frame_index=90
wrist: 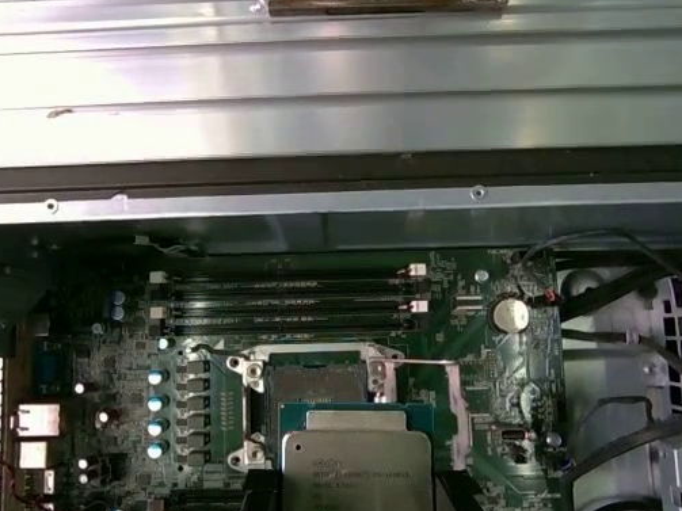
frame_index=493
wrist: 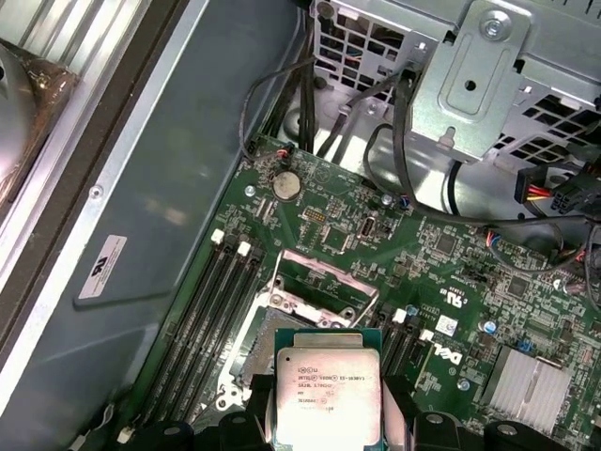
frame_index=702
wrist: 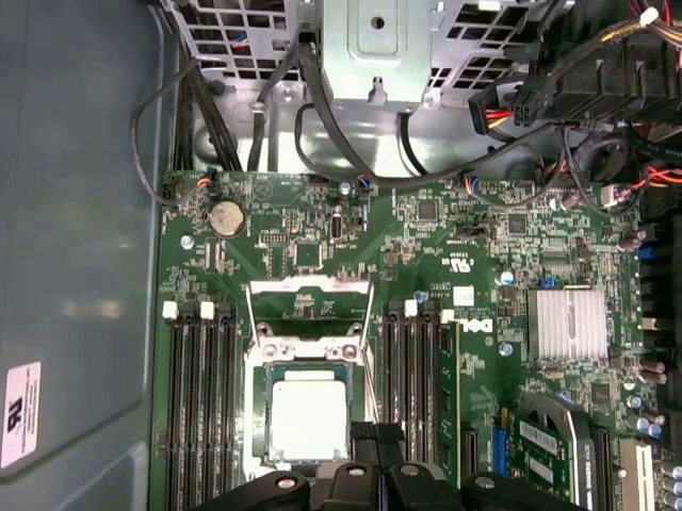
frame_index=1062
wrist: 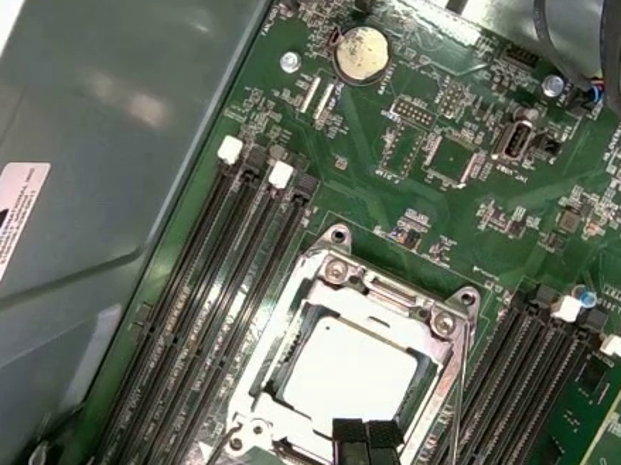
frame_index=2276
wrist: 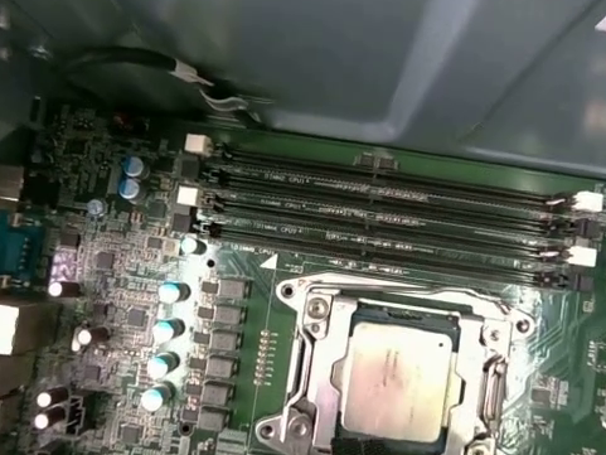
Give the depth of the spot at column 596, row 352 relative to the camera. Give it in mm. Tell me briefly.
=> Estimated at 190 millimeters.
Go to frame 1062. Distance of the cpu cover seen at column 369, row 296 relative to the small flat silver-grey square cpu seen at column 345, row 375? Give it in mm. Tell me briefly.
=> About 32 millimeters, straight-line.
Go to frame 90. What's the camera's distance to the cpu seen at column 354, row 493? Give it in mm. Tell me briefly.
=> Approximately 146 millimeters.
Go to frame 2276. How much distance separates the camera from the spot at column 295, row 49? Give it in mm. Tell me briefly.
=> The depth is 142 millimeters.
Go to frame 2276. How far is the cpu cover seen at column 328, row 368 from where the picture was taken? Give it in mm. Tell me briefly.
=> Approximately 188 millimeters.
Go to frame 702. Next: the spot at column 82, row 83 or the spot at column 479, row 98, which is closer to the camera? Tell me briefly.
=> Looks like the spot at column 82, row 83.
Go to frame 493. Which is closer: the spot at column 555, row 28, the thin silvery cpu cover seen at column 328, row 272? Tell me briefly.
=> The spot at column 555, row 28, I think.
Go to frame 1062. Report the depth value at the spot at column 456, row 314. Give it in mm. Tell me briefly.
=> 214 millimeters, roughly.
